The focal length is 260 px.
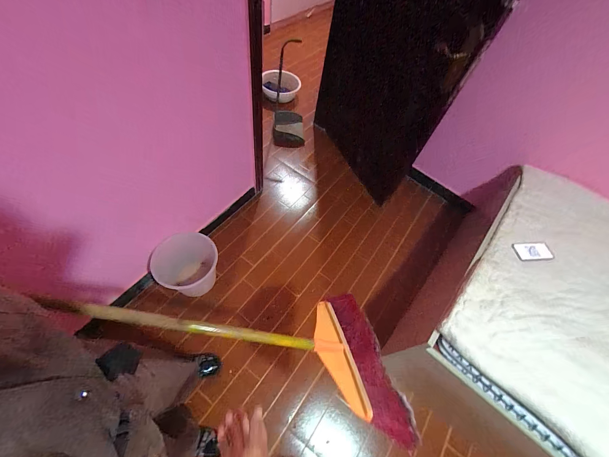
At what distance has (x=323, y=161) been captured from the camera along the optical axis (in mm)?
1823

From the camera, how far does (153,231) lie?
1145 millimetres

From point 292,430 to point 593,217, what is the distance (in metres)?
1.604

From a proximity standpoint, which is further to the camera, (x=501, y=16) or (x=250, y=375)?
(x=250, y=375)

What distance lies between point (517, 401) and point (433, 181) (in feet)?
4.069

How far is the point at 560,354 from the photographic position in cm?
82.7

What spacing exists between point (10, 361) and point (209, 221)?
1259 mm

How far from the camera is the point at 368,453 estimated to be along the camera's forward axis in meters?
1.070

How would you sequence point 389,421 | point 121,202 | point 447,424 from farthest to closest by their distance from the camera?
point 447,424
point 121,202
point 389,421

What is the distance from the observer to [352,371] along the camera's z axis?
62.0 centimetres

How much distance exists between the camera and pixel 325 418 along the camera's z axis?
1129mm

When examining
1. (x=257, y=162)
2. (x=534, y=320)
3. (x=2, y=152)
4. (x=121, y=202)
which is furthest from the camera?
(x=257, y=162)

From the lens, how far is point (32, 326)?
0.194 metres

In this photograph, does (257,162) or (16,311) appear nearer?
(16,311)

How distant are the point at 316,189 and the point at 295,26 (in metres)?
1.411

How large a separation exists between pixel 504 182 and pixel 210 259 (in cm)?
166.2

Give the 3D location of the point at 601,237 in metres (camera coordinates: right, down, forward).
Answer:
(1.262, 0.040, 1.121)

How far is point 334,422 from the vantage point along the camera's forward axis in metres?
1.126

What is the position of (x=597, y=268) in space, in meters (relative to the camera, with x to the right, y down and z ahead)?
(1.160, 0.157, 1.047)

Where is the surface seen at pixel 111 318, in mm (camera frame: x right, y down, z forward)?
(-343, 161, 471)

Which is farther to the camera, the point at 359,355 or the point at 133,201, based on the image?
the point at 133,201

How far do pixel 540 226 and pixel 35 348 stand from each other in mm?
1515

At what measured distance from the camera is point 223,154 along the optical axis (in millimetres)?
1235
